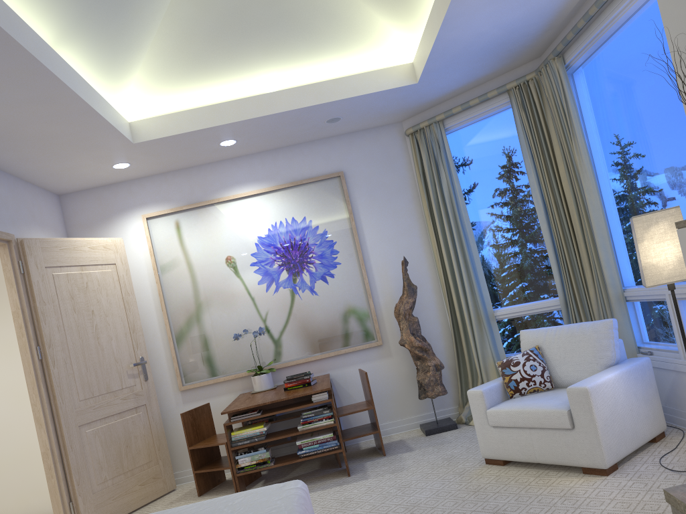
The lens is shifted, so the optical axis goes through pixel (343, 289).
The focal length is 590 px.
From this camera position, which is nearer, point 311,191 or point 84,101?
point 84,101

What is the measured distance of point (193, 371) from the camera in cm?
480

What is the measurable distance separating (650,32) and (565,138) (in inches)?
38.1

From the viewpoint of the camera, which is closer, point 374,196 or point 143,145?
point 143,145

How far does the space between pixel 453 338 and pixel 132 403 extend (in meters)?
2.53

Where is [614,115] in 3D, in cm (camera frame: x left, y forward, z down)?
(-162, 353, -103)

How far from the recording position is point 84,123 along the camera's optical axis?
3513 mm

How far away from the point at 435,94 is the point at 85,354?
3163 mm

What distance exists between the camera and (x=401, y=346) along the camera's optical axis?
4868 mm

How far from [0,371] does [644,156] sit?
16.0 feet

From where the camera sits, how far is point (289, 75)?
413 centimetres

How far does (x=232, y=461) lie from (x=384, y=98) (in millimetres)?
2733

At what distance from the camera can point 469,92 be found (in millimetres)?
4516

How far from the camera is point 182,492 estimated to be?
4503mm

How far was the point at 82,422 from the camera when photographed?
4.04 metres

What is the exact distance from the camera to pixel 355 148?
492 cm

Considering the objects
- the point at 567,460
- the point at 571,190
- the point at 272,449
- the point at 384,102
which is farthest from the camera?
the point at 272,449

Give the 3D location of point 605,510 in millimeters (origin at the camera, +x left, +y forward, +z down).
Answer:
(-1127, 2543, 950)

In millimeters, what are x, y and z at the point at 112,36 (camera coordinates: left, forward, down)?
(1316, 3393, -1445)

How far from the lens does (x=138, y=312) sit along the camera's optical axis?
184 inches

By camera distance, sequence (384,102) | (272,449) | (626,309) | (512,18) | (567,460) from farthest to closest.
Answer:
(272,449), (384,102), (626,309), (512,18), (567,460)

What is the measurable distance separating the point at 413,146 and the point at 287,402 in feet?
7.52
